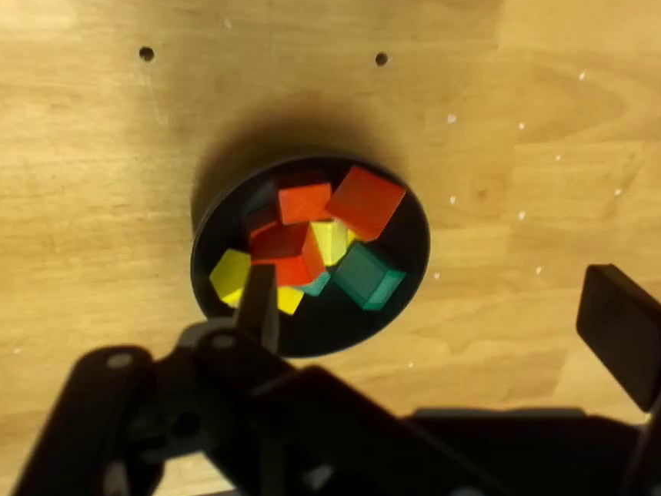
**Question:** Estimate the distance between the camera and the yellow block at (328, 229). [millimeters] Format: JSON
**Answer:** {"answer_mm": 405}

**Question:** Between the small black bowl and the red block at (366, 197), which is nearer the lens? Format: JSON
**Answer:** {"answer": "red block"}

**Question:** How wide does the green block at (366, 278) measure (millimeters)? Format: JSON
**Answer:** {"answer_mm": 47}

